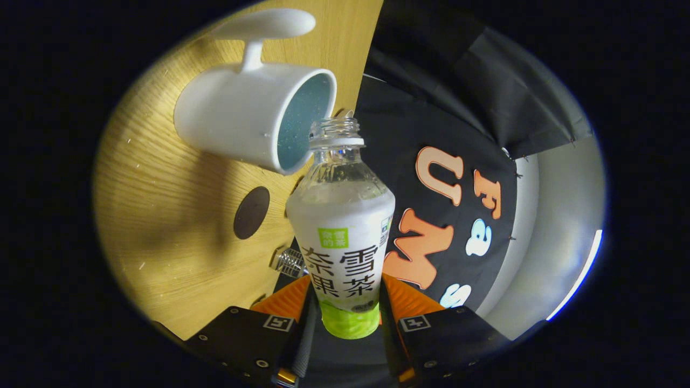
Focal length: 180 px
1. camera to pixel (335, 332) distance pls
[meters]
Roughly 0.116 meters from the viewpoint.
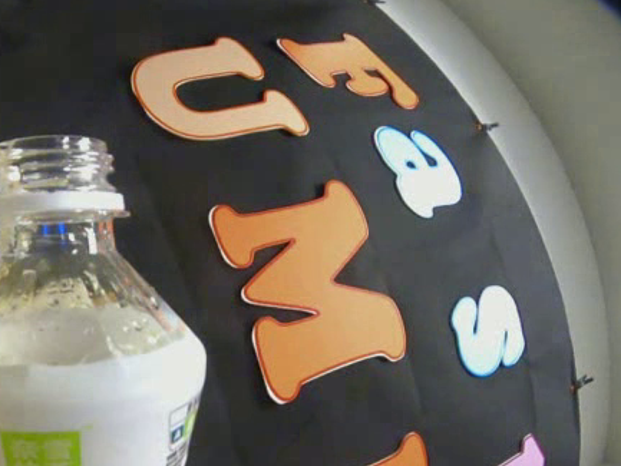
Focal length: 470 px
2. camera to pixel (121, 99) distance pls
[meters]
Roughly 0.787 meters from the viewpoint.
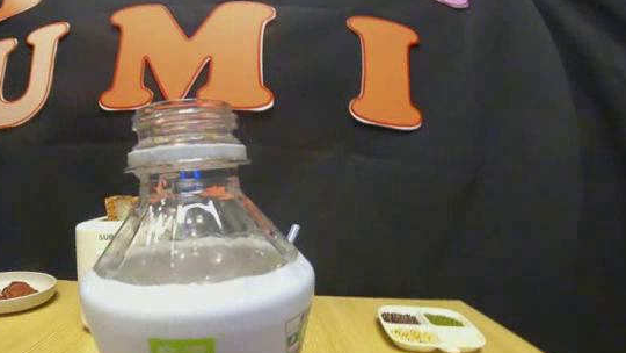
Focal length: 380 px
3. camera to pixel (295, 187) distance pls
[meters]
Roughly 0.697 meters from the viewpoint.
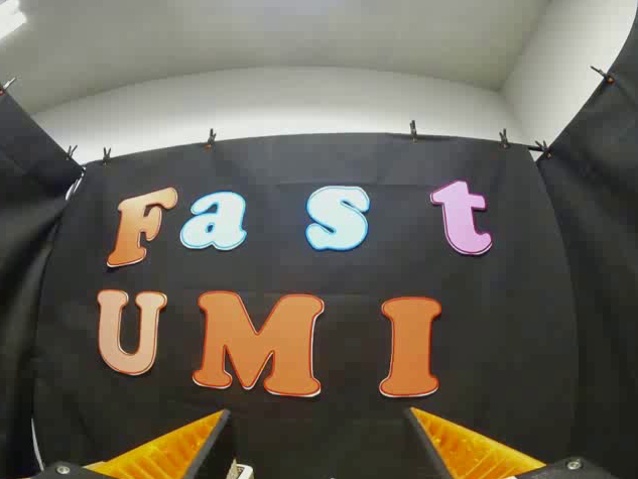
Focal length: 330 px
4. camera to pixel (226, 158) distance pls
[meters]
Roughly 1.178 meters from the viewpoint.
